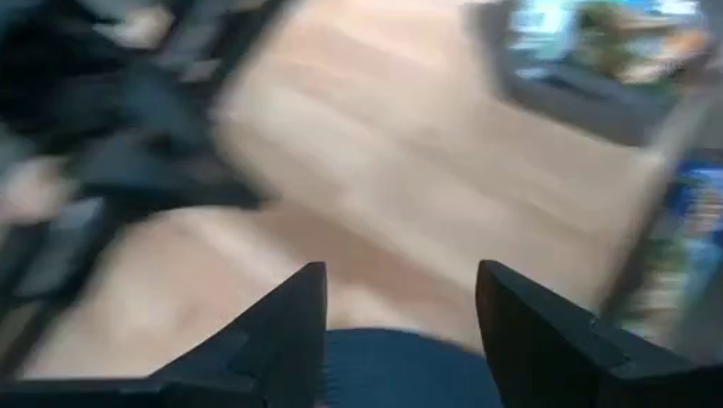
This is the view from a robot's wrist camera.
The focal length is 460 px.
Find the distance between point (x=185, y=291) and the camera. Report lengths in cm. About 38.5 cm.
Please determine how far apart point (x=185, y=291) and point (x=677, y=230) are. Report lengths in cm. Approximately 35.9 cm.
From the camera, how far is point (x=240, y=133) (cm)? Somewhere near 41.7 cm.
